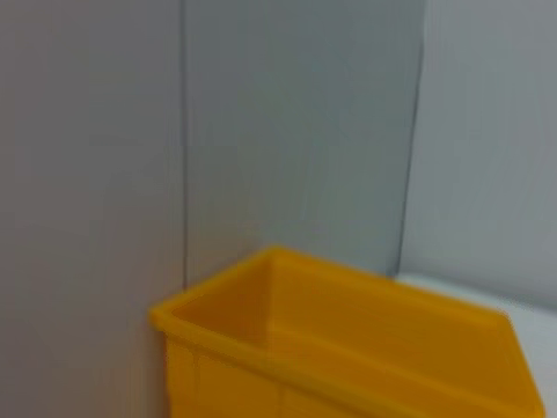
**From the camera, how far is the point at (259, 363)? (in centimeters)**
39.4 centimeters.

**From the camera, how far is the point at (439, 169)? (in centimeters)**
76.9 centimeters.

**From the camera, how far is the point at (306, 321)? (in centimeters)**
52.3 centimeters.

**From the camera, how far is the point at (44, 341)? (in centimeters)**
36.6 centimeters.

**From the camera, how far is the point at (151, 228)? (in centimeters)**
41.9 centimeters.

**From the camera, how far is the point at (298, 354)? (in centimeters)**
53.2 centimeters.

